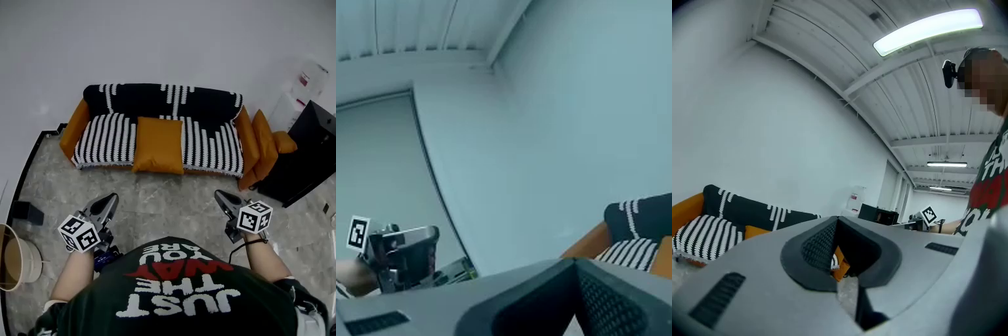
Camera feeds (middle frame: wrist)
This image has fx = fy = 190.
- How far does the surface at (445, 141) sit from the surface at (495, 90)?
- My estimate is 2.8 ft.
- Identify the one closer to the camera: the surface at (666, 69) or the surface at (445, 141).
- It looks like the surface at (666, 69) is nearer.
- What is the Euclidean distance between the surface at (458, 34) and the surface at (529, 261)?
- About 8.0 ft, straight-line.
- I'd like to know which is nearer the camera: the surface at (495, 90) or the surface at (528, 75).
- That would be the surface at (528, 75).
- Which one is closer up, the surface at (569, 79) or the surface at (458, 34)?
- The surface at (569, 79).
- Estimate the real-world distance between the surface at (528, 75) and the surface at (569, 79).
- Close to 1.8 ft.
